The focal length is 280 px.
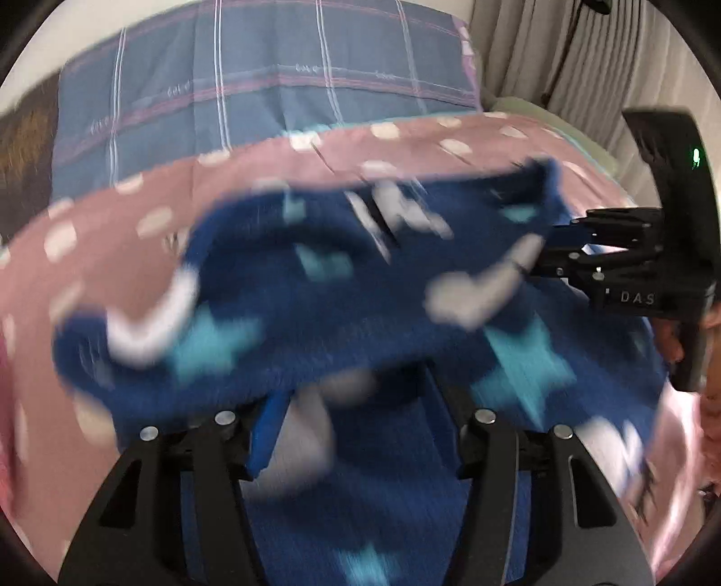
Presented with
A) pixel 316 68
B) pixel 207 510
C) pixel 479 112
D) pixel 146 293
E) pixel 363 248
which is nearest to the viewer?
pixel 207 510

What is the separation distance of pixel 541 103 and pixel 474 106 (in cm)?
38.7

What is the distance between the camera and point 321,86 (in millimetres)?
594

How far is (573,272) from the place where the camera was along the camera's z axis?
0.118 meters

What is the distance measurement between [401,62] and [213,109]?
60.7 cm

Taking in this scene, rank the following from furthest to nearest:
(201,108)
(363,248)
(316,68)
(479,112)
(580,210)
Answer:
(479,112), (316,68), (201,108), (580,210), (363,248)

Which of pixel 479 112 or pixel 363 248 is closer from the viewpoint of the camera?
pixel 363 248

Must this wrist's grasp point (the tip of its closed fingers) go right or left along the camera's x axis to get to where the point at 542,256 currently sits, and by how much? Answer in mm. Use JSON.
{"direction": "right", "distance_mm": 112}

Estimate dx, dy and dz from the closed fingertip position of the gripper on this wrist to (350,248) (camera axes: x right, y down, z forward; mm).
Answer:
(-4, -61, 28)

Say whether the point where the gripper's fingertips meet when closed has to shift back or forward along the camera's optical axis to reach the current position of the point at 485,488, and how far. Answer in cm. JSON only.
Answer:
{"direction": "back", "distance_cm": 8.4}

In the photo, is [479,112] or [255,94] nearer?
[255,94]

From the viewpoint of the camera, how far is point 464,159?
48.2 centimetres

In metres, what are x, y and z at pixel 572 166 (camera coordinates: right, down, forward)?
(0.533, -0.317, 0.480)

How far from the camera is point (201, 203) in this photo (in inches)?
14.14

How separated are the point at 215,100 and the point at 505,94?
4.017 ft

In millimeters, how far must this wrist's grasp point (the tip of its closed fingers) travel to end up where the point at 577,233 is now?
169

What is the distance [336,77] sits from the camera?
1.979 feet

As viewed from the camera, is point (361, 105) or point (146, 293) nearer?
point (146, 293)

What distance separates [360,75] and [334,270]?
79.6cm

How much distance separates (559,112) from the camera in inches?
29.24

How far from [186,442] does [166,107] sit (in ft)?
2.500

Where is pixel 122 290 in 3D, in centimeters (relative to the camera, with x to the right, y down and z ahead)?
(-21.8, -0.4, 19.0)

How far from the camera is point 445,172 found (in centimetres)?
45.3

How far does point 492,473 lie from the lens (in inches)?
1.98

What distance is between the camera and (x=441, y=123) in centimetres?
61.6

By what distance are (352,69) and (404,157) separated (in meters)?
0.413

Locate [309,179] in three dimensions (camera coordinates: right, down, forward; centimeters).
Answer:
(-8.1, -19.4, 43.5)
